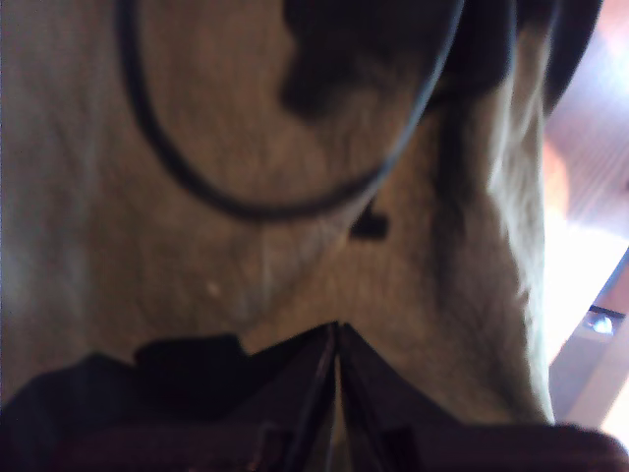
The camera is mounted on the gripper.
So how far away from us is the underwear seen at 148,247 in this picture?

Depth: 4.3 in.

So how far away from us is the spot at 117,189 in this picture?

Depth: 4.0 in.

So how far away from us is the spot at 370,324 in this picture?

Depth: 5.6 in.

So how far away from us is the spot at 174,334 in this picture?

Depth: 4.5 in.

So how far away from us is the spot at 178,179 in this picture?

Depth: 4.3 in.

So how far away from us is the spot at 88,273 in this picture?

Depth: 4.0 in.

